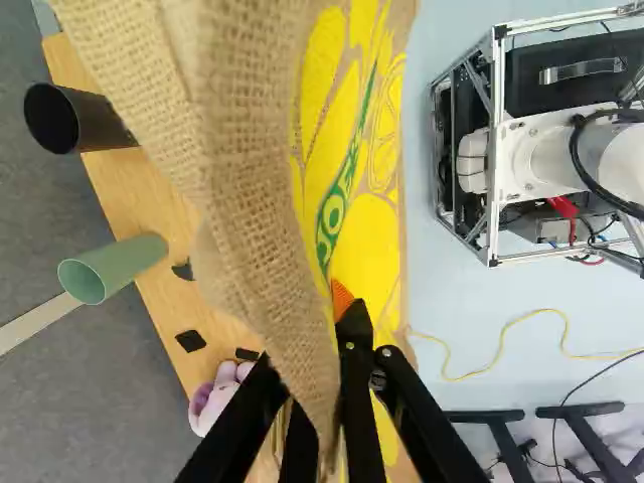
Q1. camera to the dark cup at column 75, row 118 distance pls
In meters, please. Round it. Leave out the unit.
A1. 0.32

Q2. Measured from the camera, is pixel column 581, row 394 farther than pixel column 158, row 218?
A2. Yes

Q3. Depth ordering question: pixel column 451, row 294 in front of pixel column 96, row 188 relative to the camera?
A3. No

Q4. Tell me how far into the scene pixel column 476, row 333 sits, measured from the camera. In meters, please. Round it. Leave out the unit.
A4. 1.38

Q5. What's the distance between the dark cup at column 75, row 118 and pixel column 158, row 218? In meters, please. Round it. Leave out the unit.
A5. 0.23

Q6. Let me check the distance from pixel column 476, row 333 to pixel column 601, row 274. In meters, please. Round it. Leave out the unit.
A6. 0.68

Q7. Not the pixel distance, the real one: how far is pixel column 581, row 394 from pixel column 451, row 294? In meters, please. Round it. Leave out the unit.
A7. 1.23

